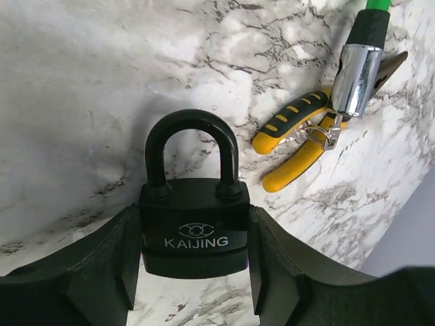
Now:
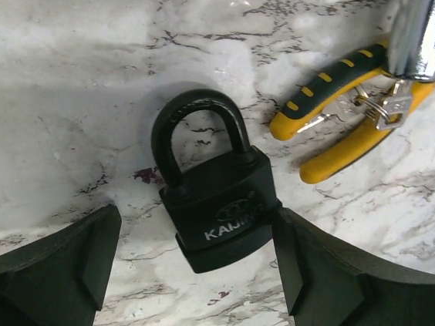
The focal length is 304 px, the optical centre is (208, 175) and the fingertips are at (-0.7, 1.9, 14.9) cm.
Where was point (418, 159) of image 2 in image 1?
[323, 179]
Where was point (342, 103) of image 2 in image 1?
[299, 130]
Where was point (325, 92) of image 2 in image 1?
[294, 120]
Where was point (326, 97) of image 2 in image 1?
[294, 123]
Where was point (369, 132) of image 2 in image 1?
[309, 154]
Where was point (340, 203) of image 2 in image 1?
[277, 214]
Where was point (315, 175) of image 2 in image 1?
[275, 185]
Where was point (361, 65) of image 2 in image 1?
[314, 104]
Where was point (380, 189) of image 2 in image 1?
[301, 202]
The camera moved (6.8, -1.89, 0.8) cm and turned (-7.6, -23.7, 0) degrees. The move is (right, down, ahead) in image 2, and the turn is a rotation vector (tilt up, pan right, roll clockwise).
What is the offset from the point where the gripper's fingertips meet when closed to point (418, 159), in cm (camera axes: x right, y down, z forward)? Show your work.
Match in image 1: (323, 179)
Lens distortion: small
Corrected for the turn = (323, 179) rotated by (7.6, 23.7, 0) degrees = (508, 133)
Disparity in x = 508 - 418 = 90 px
Pixels from centre = 508 - 208 = 300 px
Depth = (focal length * move right - pixels from centre * move ahead) / disparity = (304 * 6.8 - 300 * 0.8) / 90 = (2067.2 - 240) / 90 = 1827.2 / 90 = 20.3 cm
Right of the camera: about 14.2 cm
Down from the camera: about -1.1 cm
Offset = (right, down, depth) - fingertips = (14.2, -1.1, 20.3) - (-0.7, 1.9, 14.9) = (14.9, -3.0, 5.4) cm
If I closed now, would that point be between the fingertips? no
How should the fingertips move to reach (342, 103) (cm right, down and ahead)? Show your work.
Match in image 1: (299, 130)
Lens distortion: small
Corrected for the turn = (299, 130) rotated by (7.6, 23.7, 0) degrees = (474, 69)
Disparity in x = 474 - 342 = 132 px
Pixels from centre = 474 - 208 = 266 px
Depth = (focal length * move right - pixels from centre * move ahead) / disparity = (304 * 6.8 - 266 * 0.8) / 132 = (2067.2 - 212.8) / 132 = 1854.4 / 132 = 14.0 cm
Right of the camera = (x - centre x) * depth / focal length = (342 - 208) * 14.0 / 304 = 6.2 cm
Down from the camera = (y - centre y) * depth / focal length = (103 - 175) * 14.0 / 304 = -3.3 cm
Offset = (right, down, depth) - fingertips = (6.2, -3.3, 14.0) - (-0.7, 1.9, 14.9) = (6.9, -5.2, -0.9) cm
If I closed now, would that point be between the fingertips? no
